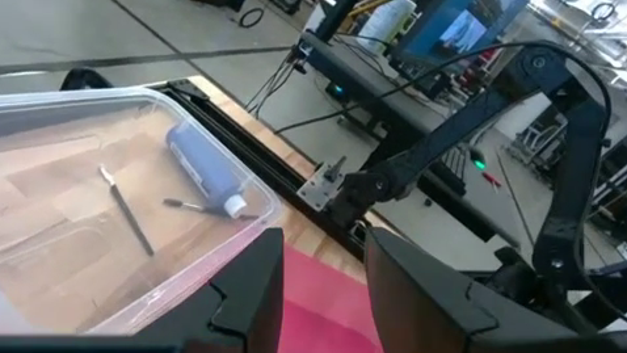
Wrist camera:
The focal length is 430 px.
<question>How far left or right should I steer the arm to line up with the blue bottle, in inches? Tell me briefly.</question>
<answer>Something like 4.3 inches left.</answer>
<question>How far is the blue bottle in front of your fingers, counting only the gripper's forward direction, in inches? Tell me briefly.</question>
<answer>The blue bottle is 12.3 inches ahead.</answer>
